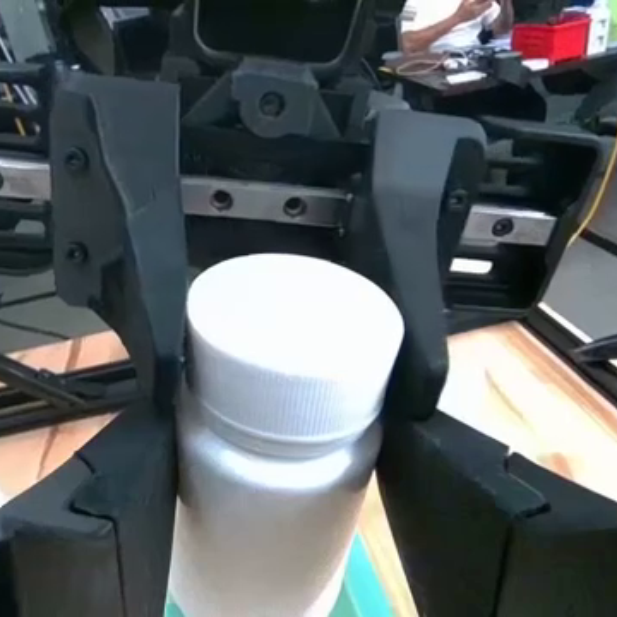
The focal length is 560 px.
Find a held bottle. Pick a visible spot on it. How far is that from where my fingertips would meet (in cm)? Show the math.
Where the fingertips would meet: pixel (285, 402), depth ≈ 10.9 cm
Held bottle: pixel (292, 412), depth ≈ 7.5 cm
Ahead = object depth - fingertip depth = 7.5 - 10.9 = -3.4 cm
Right of the fingertips ≈ -0.2 cm
Down from the fingertips ≈ -0.4 cm
Total distance = √(ahead² + right² + down²) = √((-3.4)² + (-0.2)² + (-0.4)²) = 3.4 cm
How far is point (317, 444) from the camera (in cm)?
7.8
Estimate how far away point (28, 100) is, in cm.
14.4
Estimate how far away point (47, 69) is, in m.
0.13
